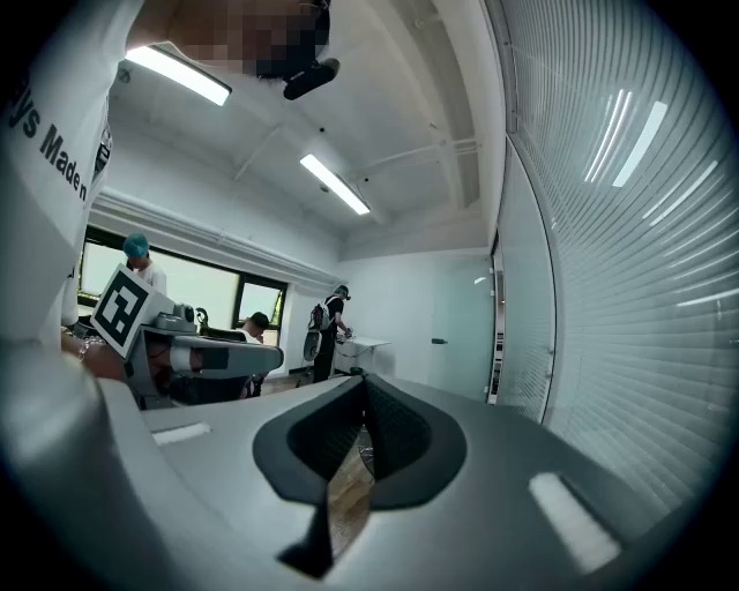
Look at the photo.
Quick one: depth of the spot at (276,318)?
Answer:
about 3.09 metres
Q: distance between the spot at (275,266) and the spot at (473,157)?
Answer:
about 3.41 metres
Are the camera and the spot at (447,365) separated by more than 5 metres?
Answer:
no
Distance, the spot at (276,318) to the spot at (457,323)?
Answer:
about 3.11 metres
the spot at (473,157) or the spot at (275,266) nearer to camera
Answer:
the spot at (473,157)
What's the camera's distance to the spot at (226,303)?
Answer:
about 2.34 metres
